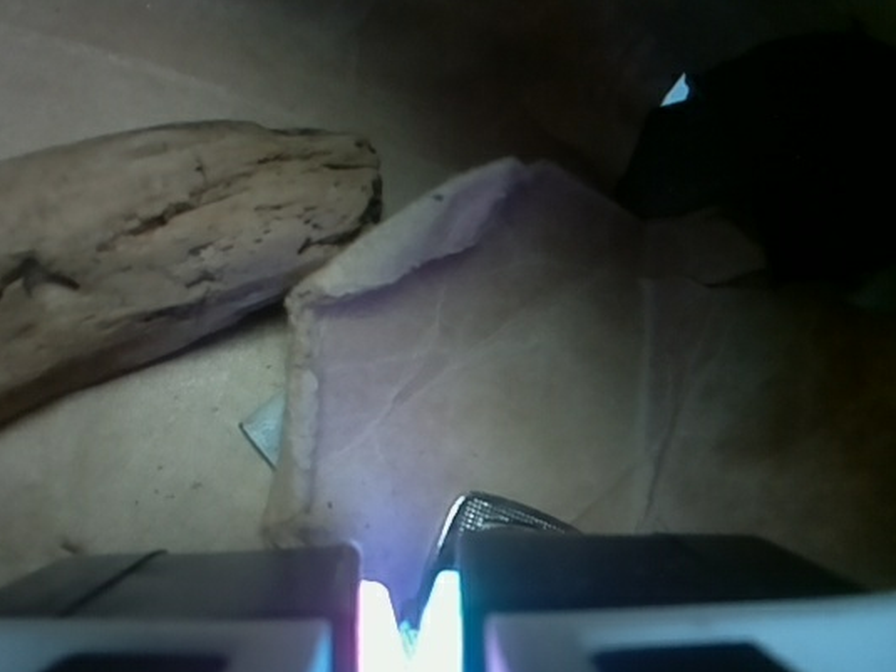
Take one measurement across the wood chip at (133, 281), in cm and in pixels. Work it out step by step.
True span ~ 2.5 cm
Endpoints: (95, 137), (155, 361)
Span in pixels = sqrt((155 - 95)**2 + (361 - 137)**2) = 232 px
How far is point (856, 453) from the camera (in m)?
0.070
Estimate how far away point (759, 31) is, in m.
0.065
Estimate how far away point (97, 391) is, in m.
0.064
